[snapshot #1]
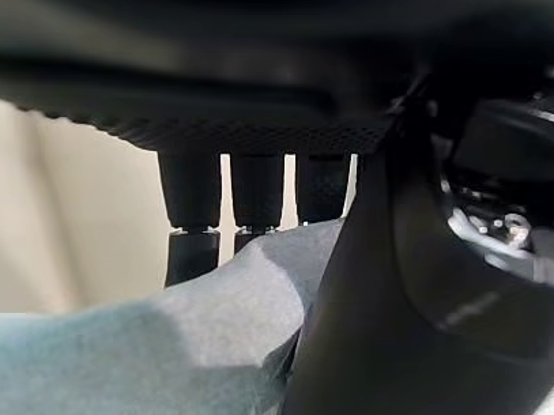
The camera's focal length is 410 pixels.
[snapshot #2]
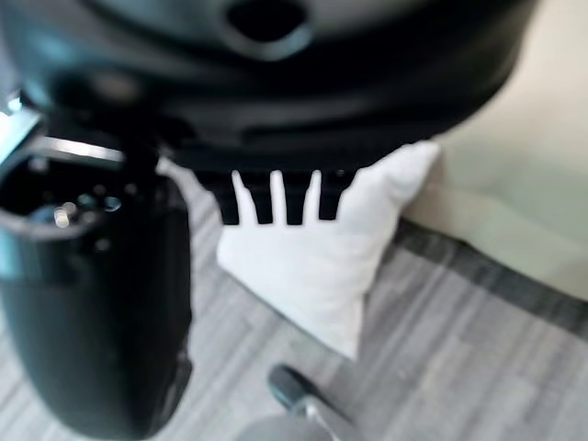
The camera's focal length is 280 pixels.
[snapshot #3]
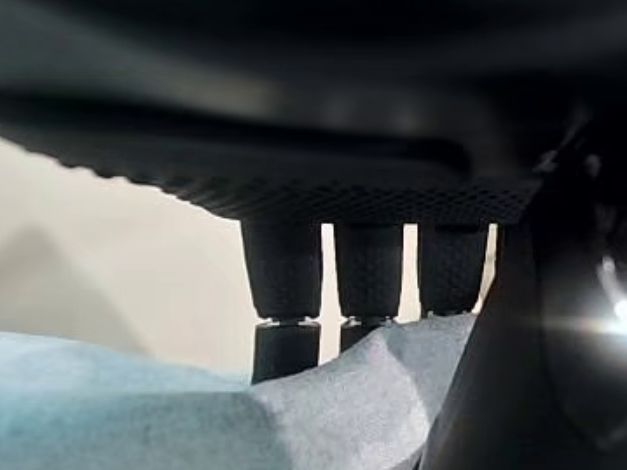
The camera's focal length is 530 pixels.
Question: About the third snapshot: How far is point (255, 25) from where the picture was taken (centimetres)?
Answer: Roughly 5.8 cm

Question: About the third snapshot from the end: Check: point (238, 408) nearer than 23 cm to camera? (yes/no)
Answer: Yes

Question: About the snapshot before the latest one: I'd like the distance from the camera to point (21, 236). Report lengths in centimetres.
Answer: Roughly 5.9 cm

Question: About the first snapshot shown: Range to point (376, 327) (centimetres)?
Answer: Roughly 7.6 cm

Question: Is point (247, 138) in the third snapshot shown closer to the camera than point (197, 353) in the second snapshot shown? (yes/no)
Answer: Yes

